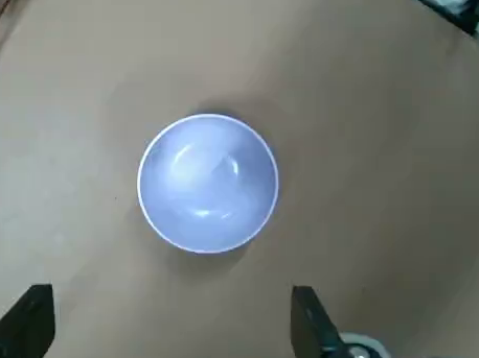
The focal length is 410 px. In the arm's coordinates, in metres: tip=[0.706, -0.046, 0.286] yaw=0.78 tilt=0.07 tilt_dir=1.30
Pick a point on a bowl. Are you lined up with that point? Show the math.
Bowl: pixel (207, 182)
Spot straight below the gripper: (176, 184)
Gap right in the image ≈ 0.034 m
Gap up in the image ≈ 0.002 m
Image right, in the arm's axes = (cos(yaw), sin(yaw)) = (cos(0.78), sin(0.78)) = (0.711, 0.703)
Image up, in the arm's axes = (-sin(yaw), cos(yaw)) = (-0.703, 0.711)
Move = gap right * image right + gap up * image up = 0.034 * (0.711, 0.703) + 0.002 * (-0.703, 0.711) = (0.023, 0.025) m
Target = tip + move = (0.706, -0.046) + (0.023, 0.025) = (0.729, -0.021) m
Length of the move = sqrt(0.023^2 + 0.025^2) = 0.034 m
Lined up (within 0.02 m)? 0.034 >= 0.02, so no
